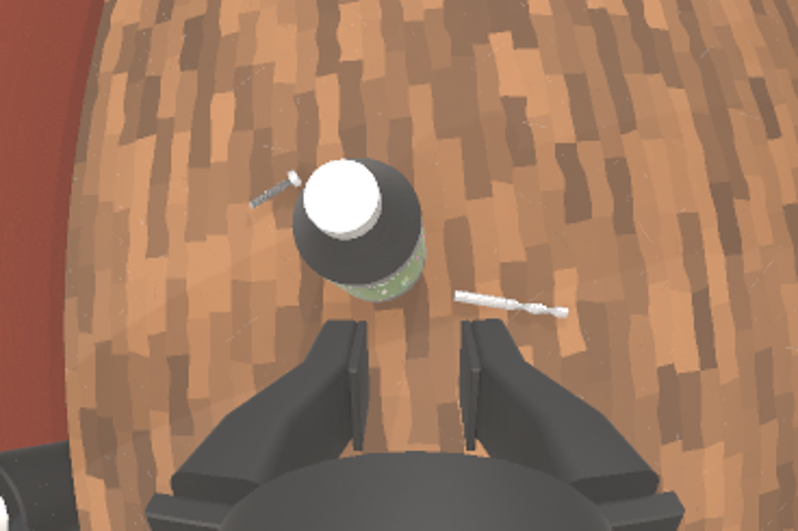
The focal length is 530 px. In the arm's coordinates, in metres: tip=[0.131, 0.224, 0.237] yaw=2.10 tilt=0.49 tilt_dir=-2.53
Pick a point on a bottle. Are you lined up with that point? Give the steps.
Bottle: pixel (350, 215)
Spot straight below the gripper: (426, 351)
Offset right in the picture ≈ -0.027 m
Offset up in the picture ≈ 0.053 m
Picture right, in the arm's axes = (cos(yaw), sin(yaw)) = (cos(2.10), sin(2.10)) = (-0.505, 0.863)
Picture up, in the arm's axes = (-sin(yaw), cos(yaw)) = (-0.863, -0.505)
Move = offset right × picture right + offset up × picture up = -0.027 × (-0.505, 0.863) + 0.053 × (-0.863, -0.505) = (-0.032, -0.050) m
Goal = tip + move = (0.131, 0.224) + (-0.032, -0.050) = (0.099, 0.174) m
Length of the move = √((-0.032)² + (-0.050)²) = 0.059 m
Lined up (within 0.02 m)? 0.059 ≥ 0.02, so no
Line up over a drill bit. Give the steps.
Drill bit: pixel (508, 304)
Spot straight below the gripper: (426, 351)
Offset right in the picture ≈ 0.051 m
Offset up in the picture ≈ 0.027 m
Picture right, in the arm's axes = (cos(yaw), sin(yaw)) = (cos(2.10), sin(2.10)) = (-0.505, 0.863)
Picture up, in the arm's axes = (-sin(yaw), cos(yaw)) = (-0.863, -0.505)
Move = offset right × picture right + offset up × picture up = 0.051 × (-0.505, 0.863) + 0.027 × (-0.863, -0.505) = (-0.049, 0.030) m
Goal = tip + move = (0.131, 0.224) + (-0.049, 0.030) = (0.082, 0.254) m
Length of the move = √((-0.049)² + 0.030²) = 0.057 m
Lined up already (within 0.02 m)? 0.057 ≥ 0.02, so no
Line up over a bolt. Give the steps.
Bolt: pixel (276, 189)
Spot straight below the gripper: (426, 351)
Offset right in the picture ≈ -0.097 m
Offset up in the picture ≈ 0.103 m
Picture right, in the arm's axes = (cos(yaw), sin(yaw)) = (cos(2.10), sin(2.10)) = (-0.505, 0.863)
Picture up, in the arm's axes = (-sin(yaw), cos(yaw)) = (-0.863, -0.505)
Move = offset right × picture right + offset up × picture up = -0.097 × (-0.505, 0.863) + 0.103 × (-0.863, -0.505) = (-0.040, -0.136) m
Goal = tip + move = (0.131, 0.224) + (-0.040, -0.136) = (0.091, 0.088) m
Length of the move = √((-0.040)² + (-0.136)²) = 0.142 m
Lined up already (within 0.02 m)? 0.142 ≥ 0.02, so no
